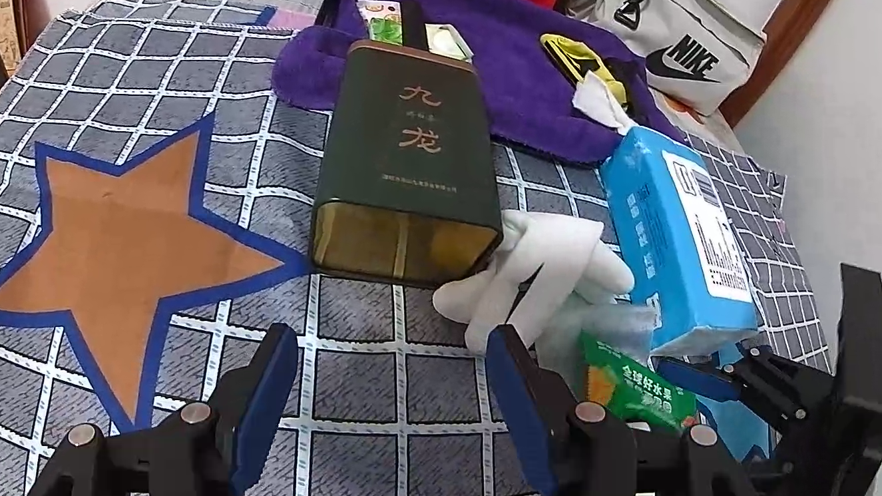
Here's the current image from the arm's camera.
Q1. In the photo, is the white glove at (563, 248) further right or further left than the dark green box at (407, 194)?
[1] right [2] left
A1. [1]

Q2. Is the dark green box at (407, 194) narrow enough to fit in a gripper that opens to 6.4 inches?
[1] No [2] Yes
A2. [2]

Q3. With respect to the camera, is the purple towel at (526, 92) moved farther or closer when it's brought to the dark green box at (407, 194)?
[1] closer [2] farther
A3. [1]

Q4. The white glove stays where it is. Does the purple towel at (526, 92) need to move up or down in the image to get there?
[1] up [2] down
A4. [2]

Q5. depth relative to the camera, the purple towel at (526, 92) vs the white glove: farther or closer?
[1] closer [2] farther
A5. [2]

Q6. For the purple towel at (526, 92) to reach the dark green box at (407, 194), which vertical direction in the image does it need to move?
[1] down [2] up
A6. [1]

